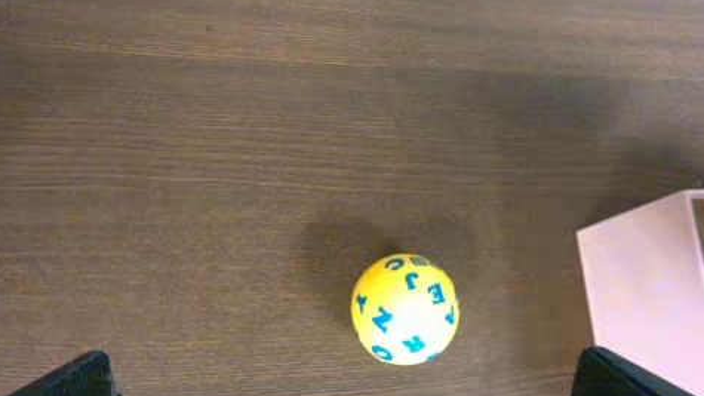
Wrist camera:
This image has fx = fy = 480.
(1) distance the point at (664, 232) and the point at (695, 64)
(in cm)
Solution: It's about 24.2 centimetres.
(2) Depth-wise, which is further back, the point at (482, 146) or the point at (664, 232)?
Solution: Looks like the point at (482, 146).
(3) Let me know the depth of the point at (396, 79). (in cm)
Solution: Its depth is about 38.8 centimetres.
(4) From this vantage point, how far off is the point at (85, 218)? (in cm)
Solution: Around 32.4 centimetres.
(5) What is the depth value of the point at (695, 64)? (in cm)
Solution: Depth: 43.3 centimetres.
(6) The point at (689, 343) is how far from the camera? (in cm)
Solution: Close to 26.3 centimetres.
(7) Kindly provide the distance between the point at (396, 79) and the point at (85, 218). (in cm)
Solution: Roughly 25.1 centimetres in a straight line.
